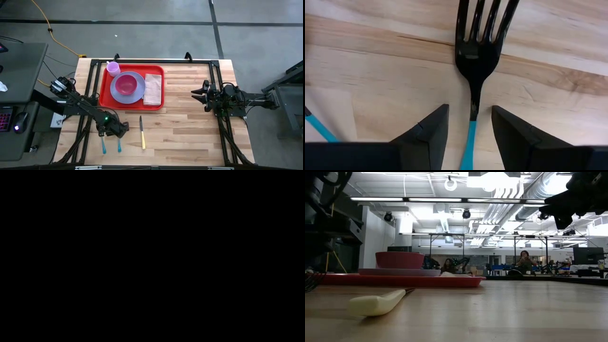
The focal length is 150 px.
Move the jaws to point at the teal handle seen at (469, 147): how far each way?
0.0 centimeters left; 4.0 centimeters down
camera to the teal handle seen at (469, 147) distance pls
13.2 centimeters
